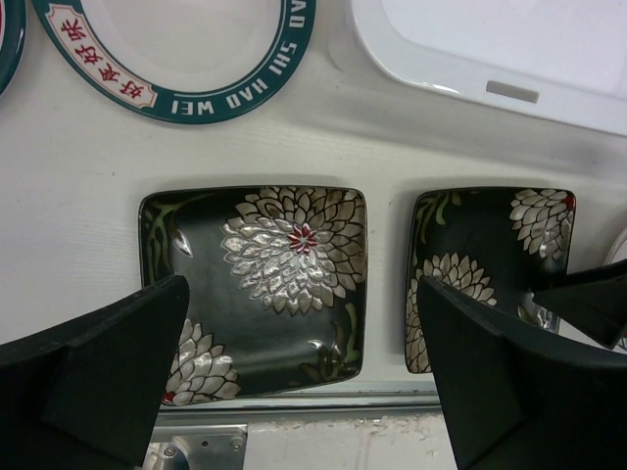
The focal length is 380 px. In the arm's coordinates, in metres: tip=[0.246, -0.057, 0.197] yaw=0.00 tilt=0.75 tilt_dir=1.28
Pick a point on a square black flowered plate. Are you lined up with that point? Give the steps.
Square black flowered plate: at (270, 258)
Where the gripper would land if lowered straight down: (252, 222)
Error right in the image ~ 0.016 m
Error up in the image ~ -0.033 m
Image right, in the arm's axes = (cos(yaw), sin(yaw)) = (cos(0.00), sin(0.00)) = (1.000, 0.000)
Image up, in the arm's axes = (-sin(yaw), cos(yaw)) = (0.000, 1.000)
Move = error right * image right + error up * image up = 0.016 * (1.000, 0.000) + (-0.033) * (0.000, 1.000) = (0.016, -0.033) m
Goal = tip + move = (0.246, -0.057) + (0.016, -0.033) = (0.262, -0.090) m
Length of the move = sqrt(0.016**2 + (-0.033)**2) = 0.037 m
Lined up (within 0.02 m)? 0.037 >= 0.02, so no
